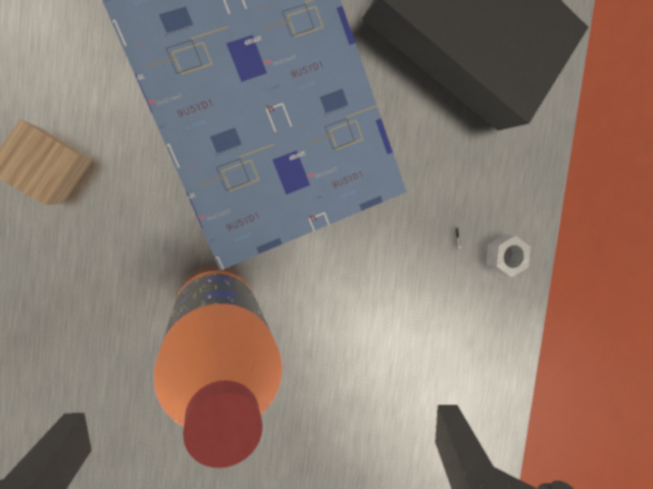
**So which is further, the box at (485, 49) or the bottle at (216, 363)?**
The box

**Roughly how far is the bolt at (457, 238) from the block at (41, 164) in the actual scene? No need to be exact. Don't use digits.**
Thirty-two centimetres

**How far from the camera would you say the bolt at (457, 238) is? No need to be exact. Don't use digits.**
Forty-one centimetres

**Which is the far one, the nut at (516, 257) or the block at (41, 164)?**
The nut

**What's the camera's distance to the book at (260, 114)? No need to be exact. Don't use digits.**
Thirty-five centimetres

**How far does the camera sit from pixel (135, 14)? No need to be exact. Don't use digits.**
Thirty-two centimetres

**Is the camera more than 50 centimetres away from pixel (167, 408)? True or false?**
False

